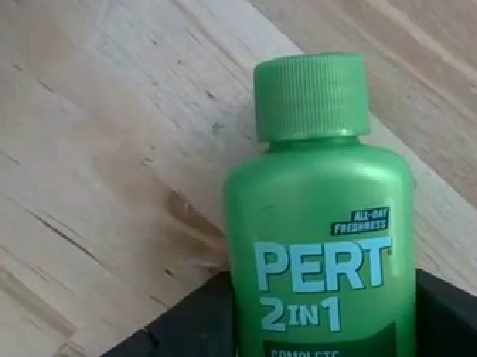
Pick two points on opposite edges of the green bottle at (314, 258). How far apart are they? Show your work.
True span ≈ 3.5 cm
Endpoints: (231, 260), (413, 256)
Span in pixels = √((413 − 231)² + (260 − 256)²) = 182 px
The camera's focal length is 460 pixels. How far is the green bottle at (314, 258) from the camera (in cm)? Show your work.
Depth = focal length × true span / span in pixels = 460 × 3.5 / 182 = 8.8 cm
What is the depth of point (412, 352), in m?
0.091
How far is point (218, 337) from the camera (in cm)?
8.2
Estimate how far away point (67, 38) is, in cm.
10.6
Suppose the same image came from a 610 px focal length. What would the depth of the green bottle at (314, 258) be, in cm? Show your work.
Depth = focal length × true span / span in pixels = 610 × 3.5 / 182 = 11.7 cm
